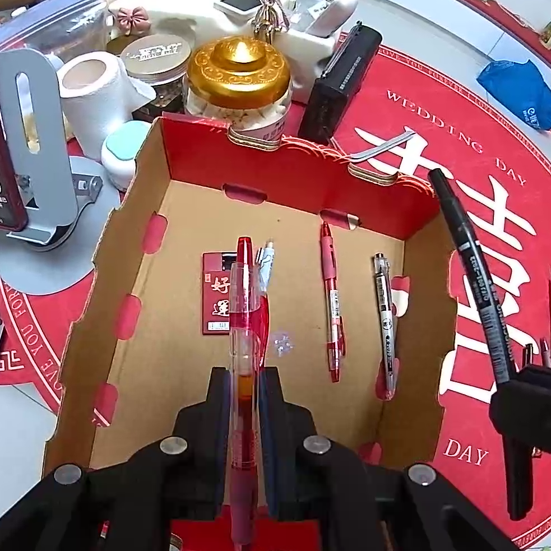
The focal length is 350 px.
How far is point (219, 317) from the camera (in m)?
0.278
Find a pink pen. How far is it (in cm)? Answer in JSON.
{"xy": [330, 296], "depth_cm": 29.1}
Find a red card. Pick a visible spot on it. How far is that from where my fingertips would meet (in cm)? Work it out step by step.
Where the fingertips would meet: at (243, 382), depth ≈ 13.1 cm
Red card: at (217, 296), depth ≈ 28.2 cm
Ahead = object depth − fingertip depth = 28.2 − 13.1 = 15.1 cm
Right of the fingertips ≈ -2.1 cm
Down from the fingertips ≈ -3.1 cm
Total distance = √(ahead² + right² + down²) = √(15.1² + (-2.1)² + (-3.1)²) = 15.6 cm
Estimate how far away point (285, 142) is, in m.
0.239
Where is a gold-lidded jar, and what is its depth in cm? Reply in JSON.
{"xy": [240, 73], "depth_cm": 24.4}
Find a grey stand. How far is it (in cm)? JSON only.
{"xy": [47, 135], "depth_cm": 16.4}
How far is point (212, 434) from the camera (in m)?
0.082
